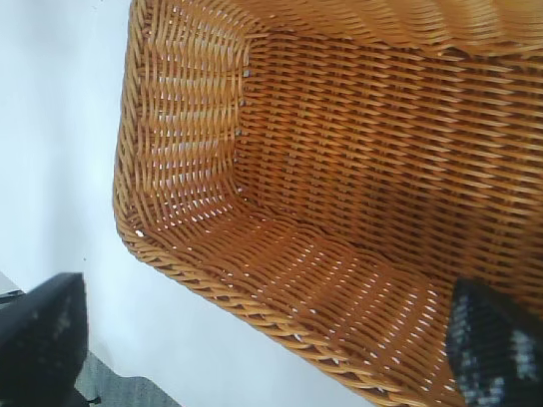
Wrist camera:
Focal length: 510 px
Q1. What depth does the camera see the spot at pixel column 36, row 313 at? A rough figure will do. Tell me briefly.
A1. 10 cm or so.

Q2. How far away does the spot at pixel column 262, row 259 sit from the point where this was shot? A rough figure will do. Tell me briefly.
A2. Its depth is about 31 cm.

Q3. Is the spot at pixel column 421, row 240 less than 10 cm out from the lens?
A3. No.

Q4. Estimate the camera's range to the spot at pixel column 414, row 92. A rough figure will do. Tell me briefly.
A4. About 28 cm from the camera.

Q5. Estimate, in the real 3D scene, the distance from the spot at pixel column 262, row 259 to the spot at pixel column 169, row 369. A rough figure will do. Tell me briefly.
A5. About 21 cm.

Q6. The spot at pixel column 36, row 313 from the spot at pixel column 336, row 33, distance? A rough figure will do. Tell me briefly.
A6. That's roughly 25 cm.

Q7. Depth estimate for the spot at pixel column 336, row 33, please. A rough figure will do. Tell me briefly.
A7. I'd say 30 cm.

